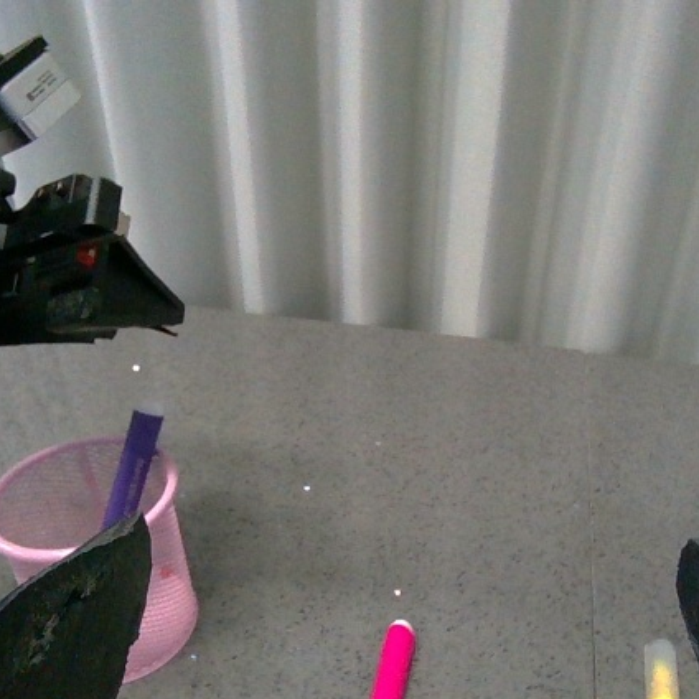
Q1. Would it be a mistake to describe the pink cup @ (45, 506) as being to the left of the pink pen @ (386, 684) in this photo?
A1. No.

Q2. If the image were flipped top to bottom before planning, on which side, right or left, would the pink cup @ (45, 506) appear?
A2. Left.

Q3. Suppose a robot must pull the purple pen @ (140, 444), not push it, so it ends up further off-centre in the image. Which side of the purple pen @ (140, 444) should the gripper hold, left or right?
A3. Left.

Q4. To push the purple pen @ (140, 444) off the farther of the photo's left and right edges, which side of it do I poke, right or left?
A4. Left.

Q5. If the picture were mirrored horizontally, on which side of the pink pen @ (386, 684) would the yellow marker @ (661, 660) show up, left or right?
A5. Left.

